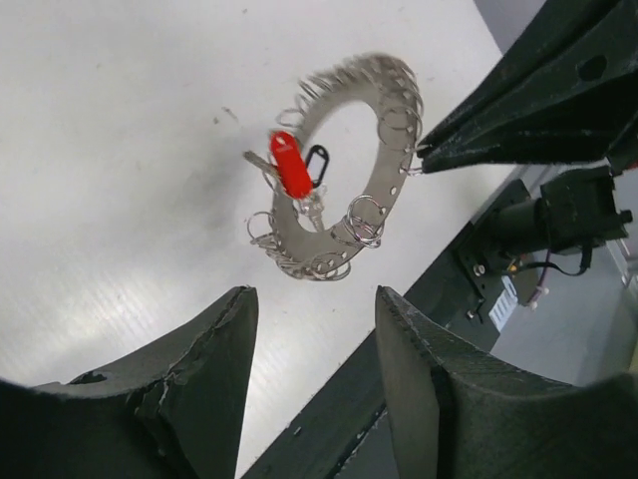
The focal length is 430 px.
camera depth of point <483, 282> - 20.0 inches
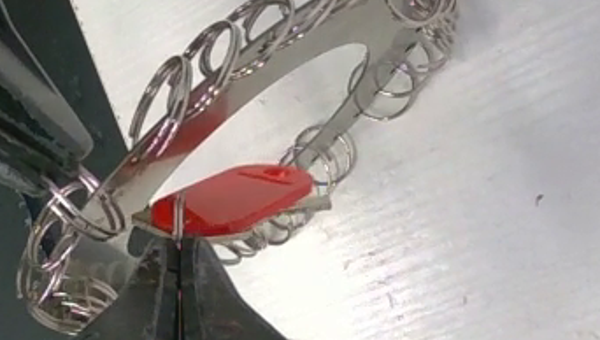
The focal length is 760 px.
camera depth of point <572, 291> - 10.2 inches
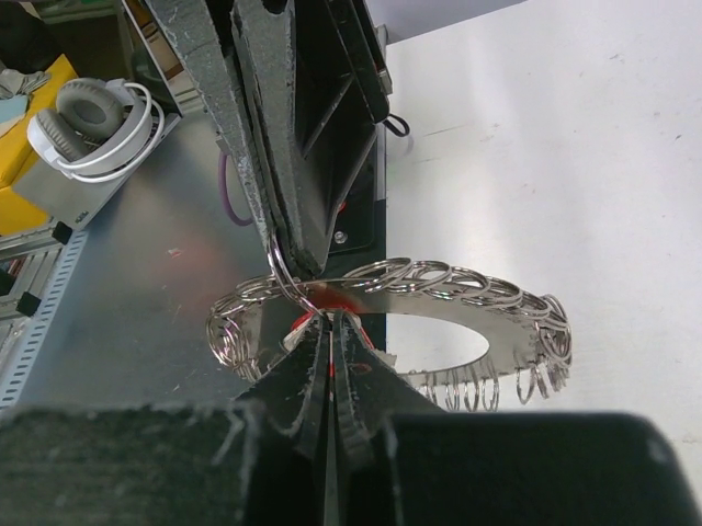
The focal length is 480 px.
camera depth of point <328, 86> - 7.1 inches
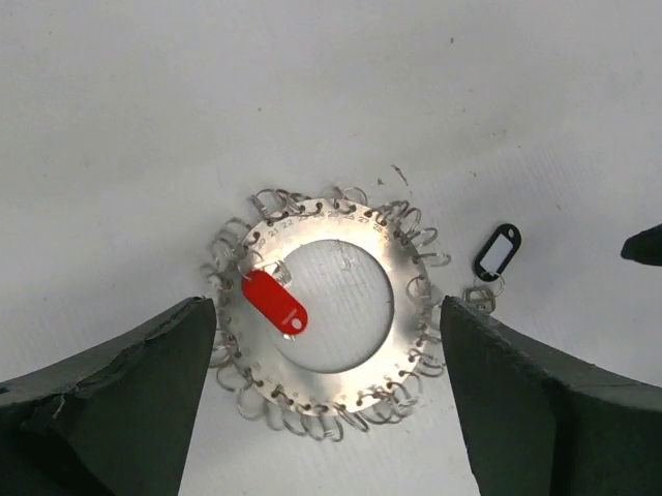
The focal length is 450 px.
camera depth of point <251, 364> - 10.9 inches
